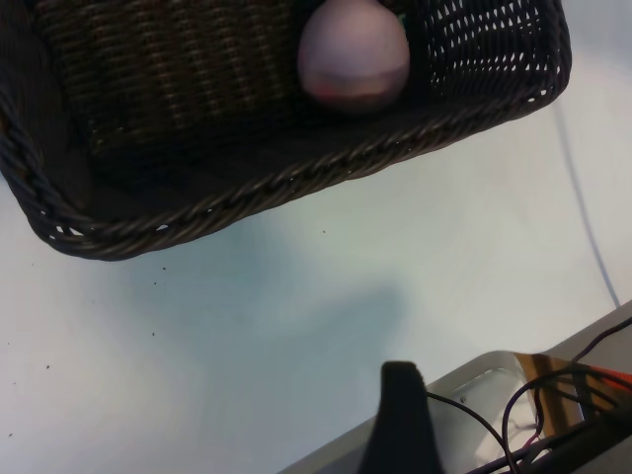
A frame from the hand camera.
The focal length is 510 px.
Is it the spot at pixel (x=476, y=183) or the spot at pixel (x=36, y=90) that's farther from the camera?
The spot at pixel (x=476, y=183)
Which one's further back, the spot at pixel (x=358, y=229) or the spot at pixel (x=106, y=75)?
The spot at pixel (x=358, y=229)
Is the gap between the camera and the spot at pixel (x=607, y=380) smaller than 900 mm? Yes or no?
Yes
